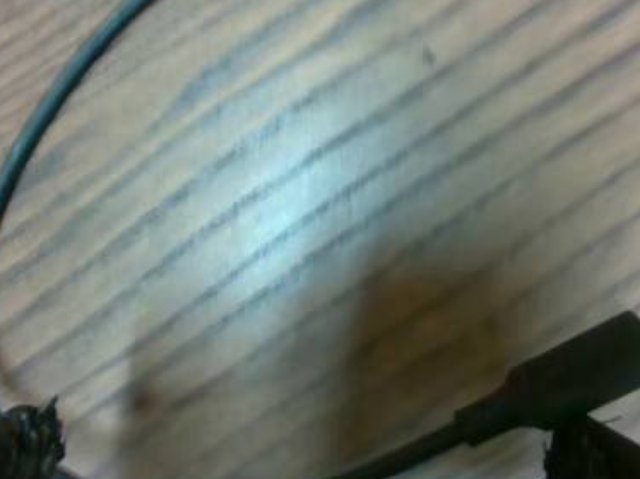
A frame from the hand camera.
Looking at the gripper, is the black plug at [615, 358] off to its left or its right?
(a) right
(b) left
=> (a)
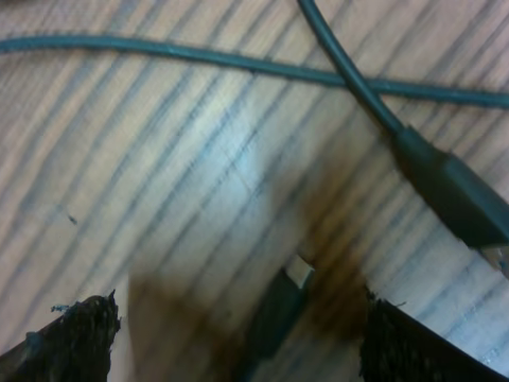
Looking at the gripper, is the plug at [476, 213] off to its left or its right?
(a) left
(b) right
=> (b)
